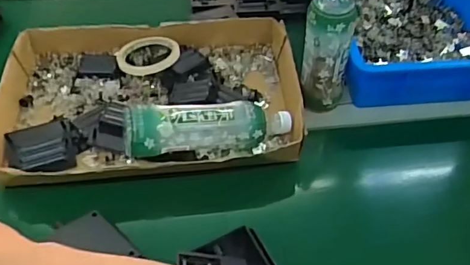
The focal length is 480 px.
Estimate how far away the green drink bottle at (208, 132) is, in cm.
63.3
